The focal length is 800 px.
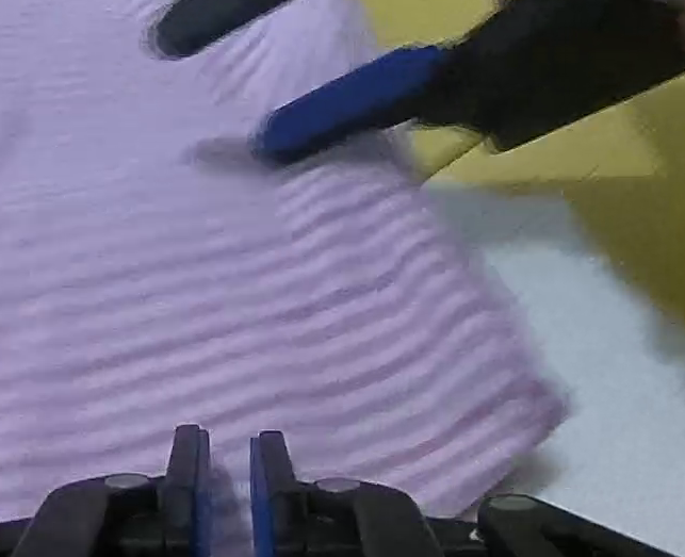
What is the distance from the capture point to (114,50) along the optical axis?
0.266m

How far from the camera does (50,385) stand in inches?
7.33

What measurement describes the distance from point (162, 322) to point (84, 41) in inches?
4.94

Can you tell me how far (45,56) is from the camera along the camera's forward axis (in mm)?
255

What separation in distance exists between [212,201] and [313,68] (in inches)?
2.67

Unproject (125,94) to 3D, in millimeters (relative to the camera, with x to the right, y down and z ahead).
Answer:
(-71, -61, 251)

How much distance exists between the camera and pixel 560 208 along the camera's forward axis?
0.276 m

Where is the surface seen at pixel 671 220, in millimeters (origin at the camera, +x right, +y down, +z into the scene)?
(121, -20, 275)

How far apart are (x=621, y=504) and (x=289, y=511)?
138mm

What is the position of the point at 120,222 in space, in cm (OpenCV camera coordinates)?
(-6.1, -1.6, 21.4)

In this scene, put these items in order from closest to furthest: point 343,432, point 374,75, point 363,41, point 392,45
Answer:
point 343,432 < point 374,75 < point 363,41 < point 392,45

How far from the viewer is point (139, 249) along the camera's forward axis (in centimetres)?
21.0

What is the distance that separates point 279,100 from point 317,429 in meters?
0.117

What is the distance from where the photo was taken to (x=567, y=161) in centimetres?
29.2

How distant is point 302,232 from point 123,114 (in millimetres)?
76

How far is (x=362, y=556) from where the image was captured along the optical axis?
0.086 metres

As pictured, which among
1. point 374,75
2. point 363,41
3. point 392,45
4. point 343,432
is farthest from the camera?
point 392,45

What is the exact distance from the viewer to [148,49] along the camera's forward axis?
27.0 cm

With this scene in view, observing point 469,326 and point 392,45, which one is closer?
point 469,326

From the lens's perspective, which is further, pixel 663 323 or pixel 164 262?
pixel 663 323

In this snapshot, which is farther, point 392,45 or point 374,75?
point 392,45

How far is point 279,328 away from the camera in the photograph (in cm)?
20.1

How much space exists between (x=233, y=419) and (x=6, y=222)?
85mm
